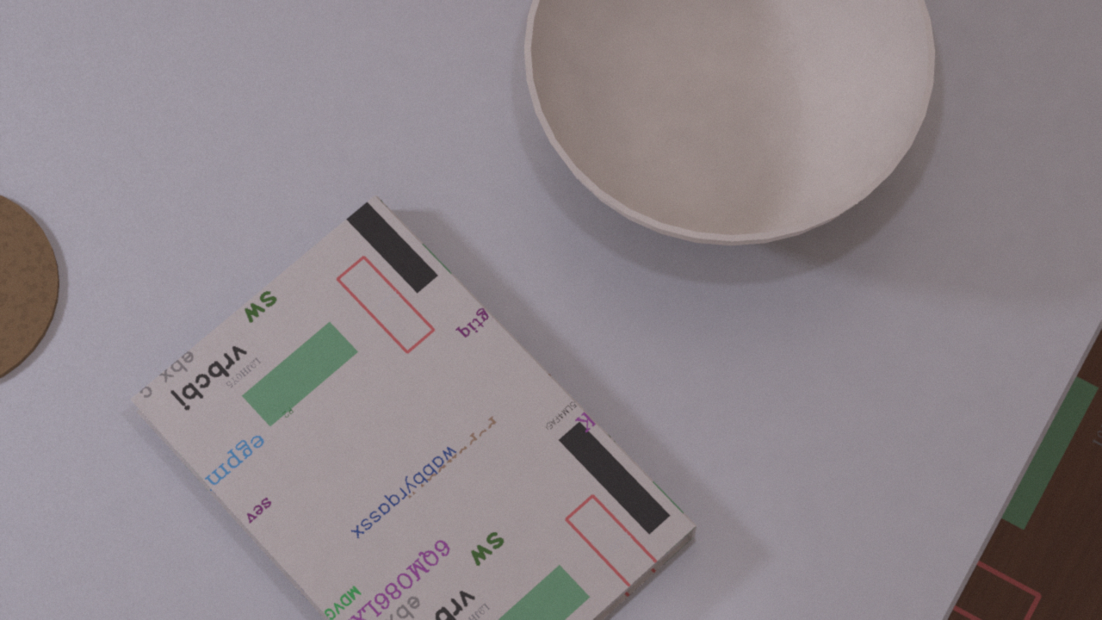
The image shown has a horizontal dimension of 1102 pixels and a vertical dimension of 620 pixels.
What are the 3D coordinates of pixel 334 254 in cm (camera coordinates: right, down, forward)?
(-9.9, -2.5, 120.0)

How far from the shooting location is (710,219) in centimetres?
120.7

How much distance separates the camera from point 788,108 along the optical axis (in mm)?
1240

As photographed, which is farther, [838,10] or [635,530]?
[838,10]

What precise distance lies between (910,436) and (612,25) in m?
0.240

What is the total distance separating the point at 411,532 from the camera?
3.788 ft

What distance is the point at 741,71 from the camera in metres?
1.246

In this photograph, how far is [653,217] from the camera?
1.191 metres

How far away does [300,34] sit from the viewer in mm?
1259

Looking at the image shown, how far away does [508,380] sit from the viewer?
1178 millimetres

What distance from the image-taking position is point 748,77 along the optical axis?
1.245 meters

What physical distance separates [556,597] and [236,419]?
16.5cm

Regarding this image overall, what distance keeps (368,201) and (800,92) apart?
0.212m

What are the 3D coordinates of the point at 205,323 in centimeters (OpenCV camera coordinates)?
(-15.9, 0.6, 120.9)

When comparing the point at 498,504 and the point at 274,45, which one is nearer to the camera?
the point at 498,504

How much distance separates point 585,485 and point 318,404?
0.125 m

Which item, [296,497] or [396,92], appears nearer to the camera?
[296,497]
